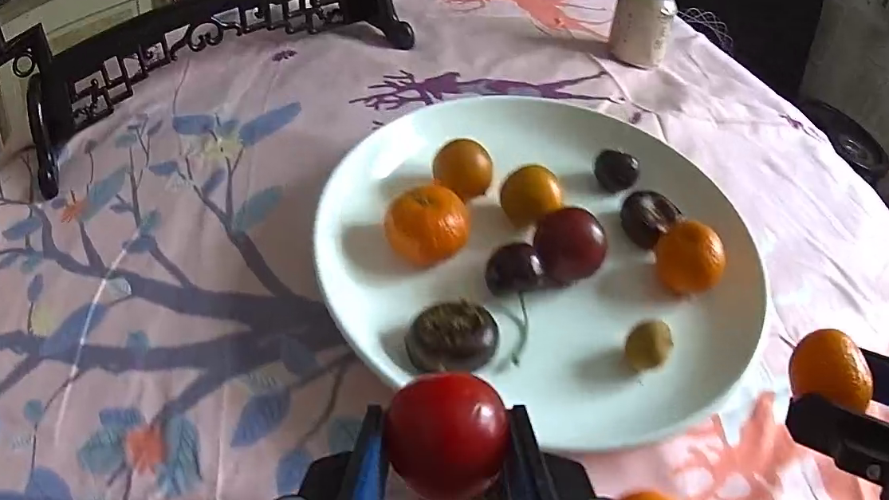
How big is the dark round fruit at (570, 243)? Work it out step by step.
Actual span ≈ 3.7 cm
Edges: (556, 211), (586, 276)
Apparent span = √((586 − 556)² + (276 − 211)²) = 72 px
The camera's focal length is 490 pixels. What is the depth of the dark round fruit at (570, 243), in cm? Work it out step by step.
Depth = focal length × actual span ÷ apparent span = 490 × 3.7 ÷ 72 = 25.2 cm
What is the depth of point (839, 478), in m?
0.19
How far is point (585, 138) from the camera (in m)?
0.33
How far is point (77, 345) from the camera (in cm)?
23.2
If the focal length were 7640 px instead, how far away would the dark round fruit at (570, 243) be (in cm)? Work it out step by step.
Depth = focal length × actual span ÷ apparent span = 7640 × 3.7 ÷ 72 = 392.6 cm
